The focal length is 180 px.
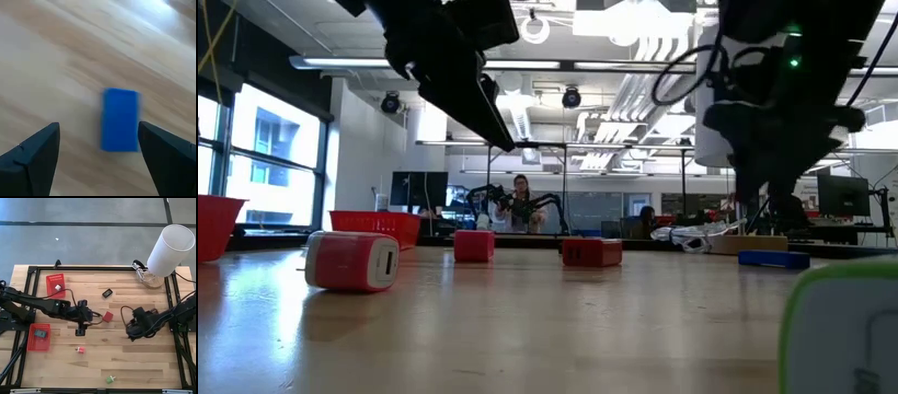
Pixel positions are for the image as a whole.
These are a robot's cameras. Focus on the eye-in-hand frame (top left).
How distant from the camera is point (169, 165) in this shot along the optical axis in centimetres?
7.7

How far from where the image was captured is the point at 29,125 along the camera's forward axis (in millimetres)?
166

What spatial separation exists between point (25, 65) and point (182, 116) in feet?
0.622

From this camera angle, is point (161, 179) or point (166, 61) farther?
point (166, 61)

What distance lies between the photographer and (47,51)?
7.40 inches

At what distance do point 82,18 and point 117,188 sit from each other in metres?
0.192

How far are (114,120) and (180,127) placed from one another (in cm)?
9.1

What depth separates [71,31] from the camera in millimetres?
202

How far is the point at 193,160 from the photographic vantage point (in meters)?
0.064

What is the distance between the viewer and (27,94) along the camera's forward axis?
173 millimetres

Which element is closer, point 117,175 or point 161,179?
point 161,179

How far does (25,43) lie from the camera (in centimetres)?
18.3

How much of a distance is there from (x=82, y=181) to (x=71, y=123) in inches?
2.23

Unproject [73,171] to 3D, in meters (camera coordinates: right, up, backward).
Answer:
(-0.024, -0.071, -0.170)

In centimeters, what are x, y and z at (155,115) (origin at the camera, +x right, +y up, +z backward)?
(6.6, -2.0, -20.9)

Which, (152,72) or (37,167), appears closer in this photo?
(37,167)

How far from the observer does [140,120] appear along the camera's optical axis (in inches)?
7.96
